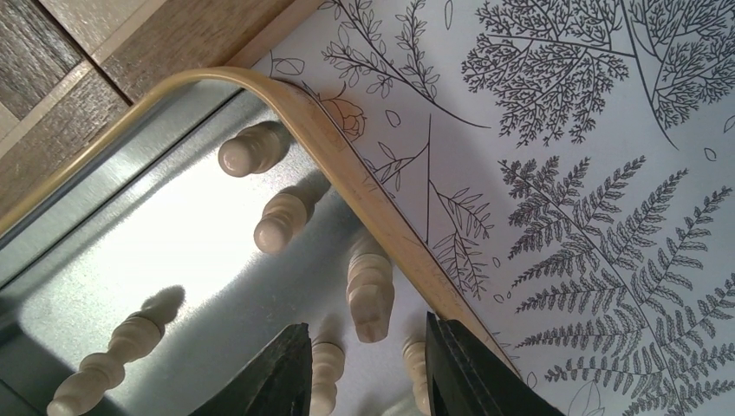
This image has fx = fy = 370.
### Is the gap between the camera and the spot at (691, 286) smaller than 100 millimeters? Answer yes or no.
no

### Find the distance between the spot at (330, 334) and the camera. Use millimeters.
157 millimeters

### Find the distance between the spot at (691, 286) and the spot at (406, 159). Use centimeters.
13.3 centimeters

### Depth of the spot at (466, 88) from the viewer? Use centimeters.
13.2 centimeters

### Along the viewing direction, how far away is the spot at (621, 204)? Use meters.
0.145 meters

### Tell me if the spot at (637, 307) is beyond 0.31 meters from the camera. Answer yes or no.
no

